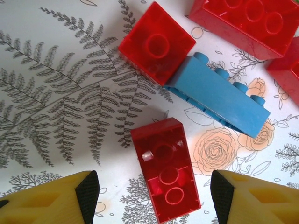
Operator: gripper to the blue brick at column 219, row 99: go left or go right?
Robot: right
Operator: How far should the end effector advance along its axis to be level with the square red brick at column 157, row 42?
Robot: 38mm
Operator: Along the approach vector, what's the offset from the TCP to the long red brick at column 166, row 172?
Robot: 17mm
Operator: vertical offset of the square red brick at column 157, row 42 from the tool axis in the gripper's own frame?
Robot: up 63mm
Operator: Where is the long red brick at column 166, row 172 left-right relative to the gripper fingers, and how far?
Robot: right 8mm
